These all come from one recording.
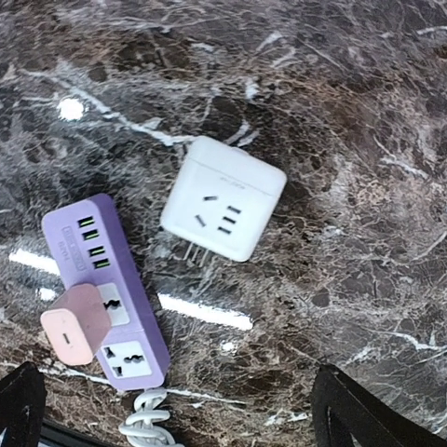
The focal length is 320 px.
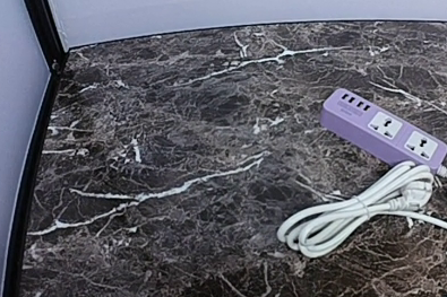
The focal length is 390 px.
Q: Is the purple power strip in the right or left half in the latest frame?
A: right
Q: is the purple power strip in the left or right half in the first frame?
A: left
